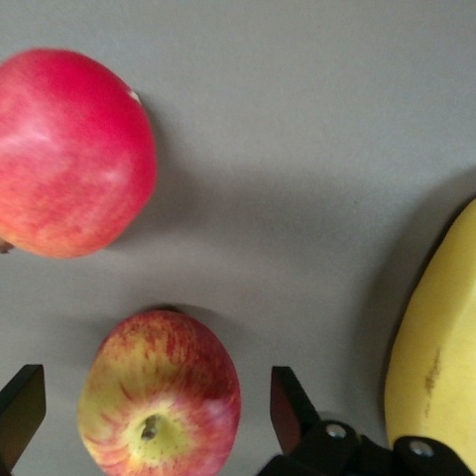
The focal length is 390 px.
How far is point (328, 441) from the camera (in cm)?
10.1
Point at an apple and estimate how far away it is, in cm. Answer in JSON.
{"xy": [160, 406], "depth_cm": 15.1}
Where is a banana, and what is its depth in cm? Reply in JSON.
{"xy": [441, 367], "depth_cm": 17.1}
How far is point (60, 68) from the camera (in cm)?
12.6
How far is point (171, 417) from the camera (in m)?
0.153
